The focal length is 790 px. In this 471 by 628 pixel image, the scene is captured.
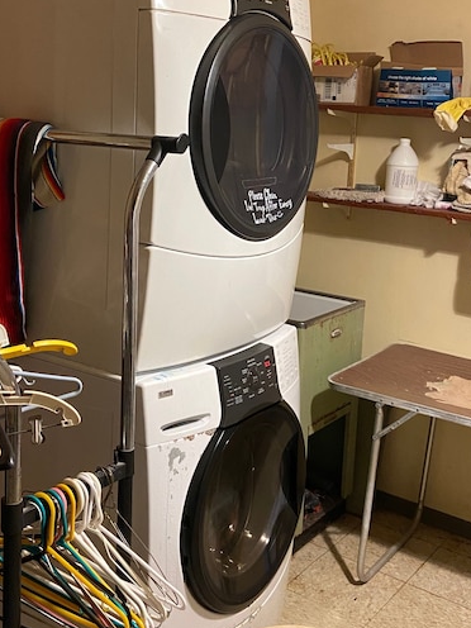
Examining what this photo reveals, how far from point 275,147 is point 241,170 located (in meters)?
0.16

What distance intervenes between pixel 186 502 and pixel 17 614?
554 millimetres

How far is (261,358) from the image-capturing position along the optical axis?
1.96m

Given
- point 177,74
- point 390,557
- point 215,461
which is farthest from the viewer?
point 390,557

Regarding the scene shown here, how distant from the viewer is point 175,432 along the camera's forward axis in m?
1.73

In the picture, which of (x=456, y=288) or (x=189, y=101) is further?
(x=456, y=288)

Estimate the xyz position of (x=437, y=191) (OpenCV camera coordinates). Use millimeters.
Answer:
(717, -435, 2780)

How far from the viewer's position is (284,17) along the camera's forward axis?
6.01ft

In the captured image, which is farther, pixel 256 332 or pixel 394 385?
pixel 394 385

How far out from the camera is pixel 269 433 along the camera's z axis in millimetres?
2044

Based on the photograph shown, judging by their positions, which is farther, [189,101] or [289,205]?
[289,205]

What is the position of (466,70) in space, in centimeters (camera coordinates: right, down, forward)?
(80, -85, 269)

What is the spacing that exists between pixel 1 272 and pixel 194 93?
0.58 m

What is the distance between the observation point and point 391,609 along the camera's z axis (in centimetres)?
256

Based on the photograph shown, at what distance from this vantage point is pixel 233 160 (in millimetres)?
1737

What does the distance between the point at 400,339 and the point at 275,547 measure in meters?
1.17

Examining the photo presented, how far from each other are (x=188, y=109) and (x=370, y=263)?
159 cm

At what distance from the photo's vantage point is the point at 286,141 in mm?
1919

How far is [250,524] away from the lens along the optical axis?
6.78 ft

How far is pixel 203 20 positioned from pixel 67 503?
0.97 m

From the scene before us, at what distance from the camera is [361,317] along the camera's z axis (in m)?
2.96

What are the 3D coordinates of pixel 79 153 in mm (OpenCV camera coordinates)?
(-338, -347, 1685)

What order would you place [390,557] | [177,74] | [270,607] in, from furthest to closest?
[390,557], [270,607], [177,74]
